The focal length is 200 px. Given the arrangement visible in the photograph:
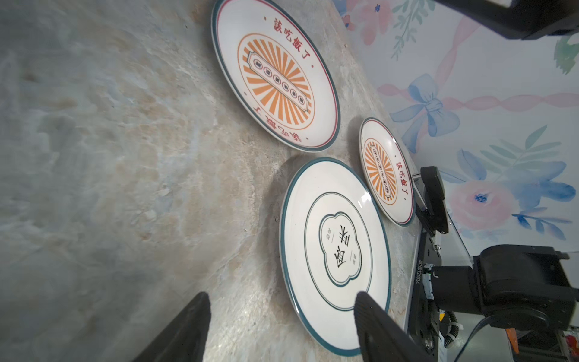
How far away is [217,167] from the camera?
164mm

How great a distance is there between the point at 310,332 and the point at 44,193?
18.4 centimetres

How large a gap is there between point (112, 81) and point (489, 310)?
18.02 inches

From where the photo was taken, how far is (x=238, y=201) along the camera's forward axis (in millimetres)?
167

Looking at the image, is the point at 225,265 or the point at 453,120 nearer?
the point at 225,265

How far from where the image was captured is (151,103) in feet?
0.473

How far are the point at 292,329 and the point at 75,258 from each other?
15.2 centimetres

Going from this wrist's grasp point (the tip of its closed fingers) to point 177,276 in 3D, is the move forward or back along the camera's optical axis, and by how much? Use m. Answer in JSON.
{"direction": "forward", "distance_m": 0.032}

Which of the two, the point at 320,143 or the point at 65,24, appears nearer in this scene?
the point at 65,24

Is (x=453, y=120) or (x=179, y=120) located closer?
(x=179, y=120)

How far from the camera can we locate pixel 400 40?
1.488 feet

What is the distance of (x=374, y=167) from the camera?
341mm

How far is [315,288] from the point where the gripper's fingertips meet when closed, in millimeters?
111

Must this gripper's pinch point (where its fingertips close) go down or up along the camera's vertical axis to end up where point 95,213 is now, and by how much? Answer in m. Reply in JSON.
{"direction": "up", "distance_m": 0.037}

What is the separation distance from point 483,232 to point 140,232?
76.1cm

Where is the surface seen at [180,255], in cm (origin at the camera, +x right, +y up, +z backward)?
(-6.7, -4.2, -13.0)

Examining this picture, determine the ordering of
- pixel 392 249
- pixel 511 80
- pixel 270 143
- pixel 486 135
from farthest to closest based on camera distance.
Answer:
pixel 486 135 → pixel 511 80 → pixel 392 249 → pixel 270 143

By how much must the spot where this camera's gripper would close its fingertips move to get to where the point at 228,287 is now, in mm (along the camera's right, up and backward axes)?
(-39, -16, -50)

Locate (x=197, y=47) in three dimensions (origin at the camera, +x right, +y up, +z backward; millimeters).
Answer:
(-79, 116, -182)

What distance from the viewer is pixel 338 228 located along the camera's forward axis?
24.2cm

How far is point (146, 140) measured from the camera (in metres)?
0.135

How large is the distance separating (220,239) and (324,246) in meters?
0.116

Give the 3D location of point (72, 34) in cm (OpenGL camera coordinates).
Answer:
(-13.1, 8.8, -12.5)

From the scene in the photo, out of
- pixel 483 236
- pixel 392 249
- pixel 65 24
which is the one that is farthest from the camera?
pixel 483 236

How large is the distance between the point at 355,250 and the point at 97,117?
262 millimetres

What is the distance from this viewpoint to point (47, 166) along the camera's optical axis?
0.339ft

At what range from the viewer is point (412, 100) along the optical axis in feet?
1.615
